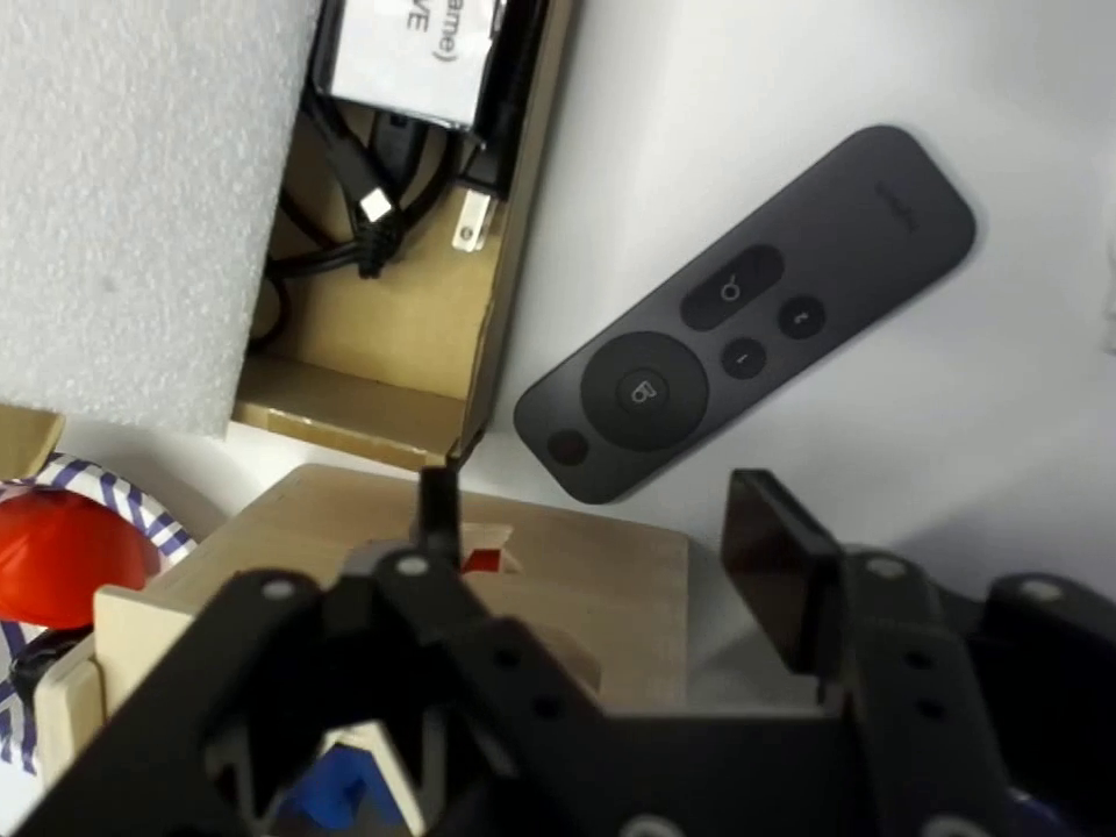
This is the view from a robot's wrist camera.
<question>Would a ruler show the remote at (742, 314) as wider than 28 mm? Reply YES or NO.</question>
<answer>YES</answer>
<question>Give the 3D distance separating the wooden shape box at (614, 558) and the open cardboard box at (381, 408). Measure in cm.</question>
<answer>around 8.8 cm</answer>
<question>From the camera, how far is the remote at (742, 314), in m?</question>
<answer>around 0.258 m</answer>
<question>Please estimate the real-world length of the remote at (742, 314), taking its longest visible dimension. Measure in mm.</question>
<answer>around 143 mm</answer>
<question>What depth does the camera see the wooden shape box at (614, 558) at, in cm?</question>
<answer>around 26.3 cm</answer>
